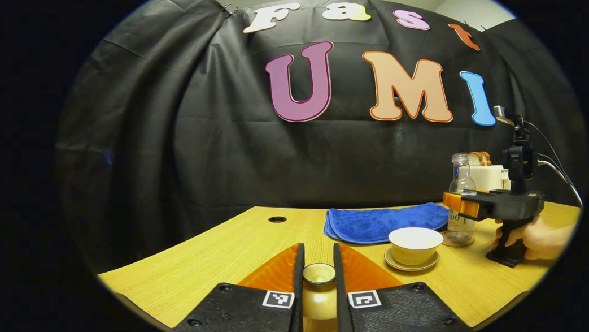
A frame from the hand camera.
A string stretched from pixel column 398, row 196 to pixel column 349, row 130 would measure 317 mm.
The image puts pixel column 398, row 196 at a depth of 554 mm.
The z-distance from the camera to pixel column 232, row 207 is 681 mm.
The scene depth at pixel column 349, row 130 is 578 mm.
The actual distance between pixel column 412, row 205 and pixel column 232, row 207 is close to 693 mm.
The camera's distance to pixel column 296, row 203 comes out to 654 mm.
